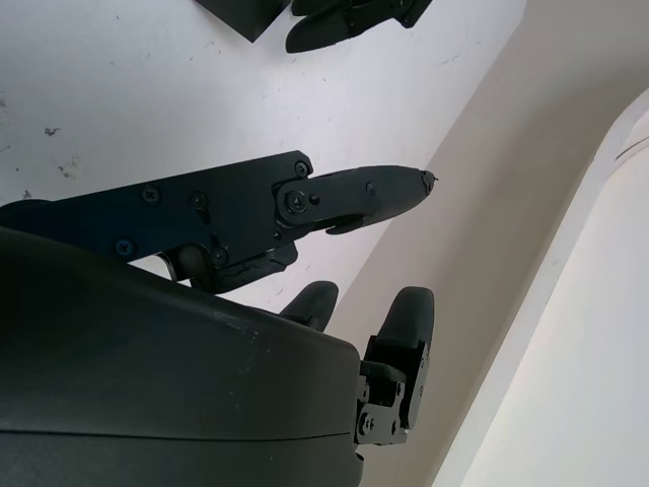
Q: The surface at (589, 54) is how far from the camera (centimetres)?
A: 81.8 cm, roughly.
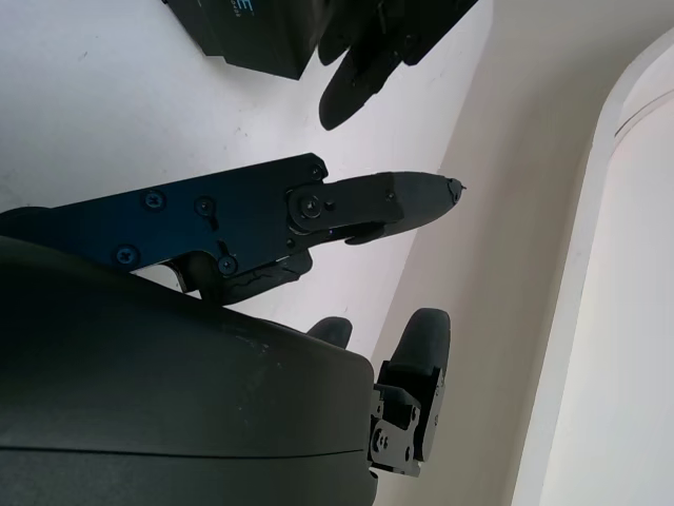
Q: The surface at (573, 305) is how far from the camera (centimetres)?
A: 51.7 cm, roughly.
